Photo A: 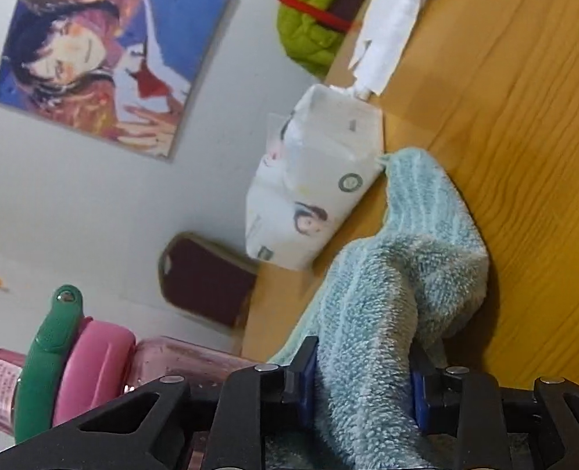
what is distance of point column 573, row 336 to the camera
11.2 cm or so.
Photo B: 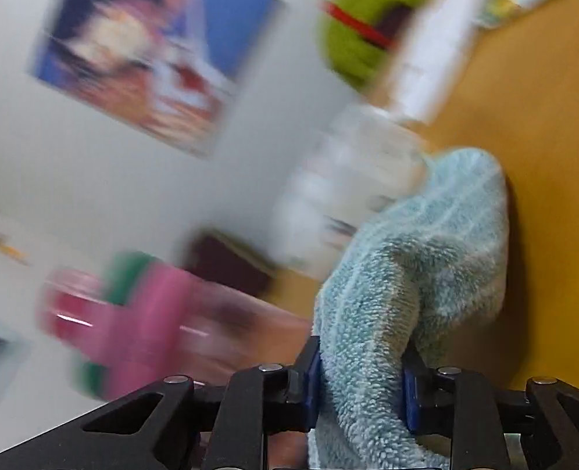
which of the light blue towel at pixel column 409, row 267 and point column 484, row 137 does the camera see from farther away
Point column 484, row 137, I'd say.
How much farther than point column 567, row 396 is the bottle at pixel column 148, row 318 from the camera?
My estimate is 9.6 cm.
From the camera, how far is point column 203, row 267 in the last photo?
I'd estimate 187.6 cm.
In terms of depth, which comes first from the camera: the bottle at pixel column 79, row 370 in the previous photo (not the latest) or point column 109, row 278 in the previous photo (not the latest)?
Pretty sure it's the bottle at pixel column 79, row 370 in the previous photo (not the latest).
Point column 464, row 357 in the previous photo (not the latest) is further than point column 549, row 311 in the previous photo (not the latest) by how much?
Something like 3.2 cm.
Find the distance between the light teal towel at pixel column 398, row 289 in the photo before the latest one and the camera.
Roughly 12.3 cm from the viewpoint.
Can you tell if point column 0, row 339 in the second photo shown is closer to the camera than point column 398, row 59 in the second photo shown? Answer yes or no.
No
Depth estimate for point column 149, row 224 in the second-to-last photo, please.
182.8 cm, roughly.
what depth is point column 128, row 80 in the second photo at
Around 161.9 cm.
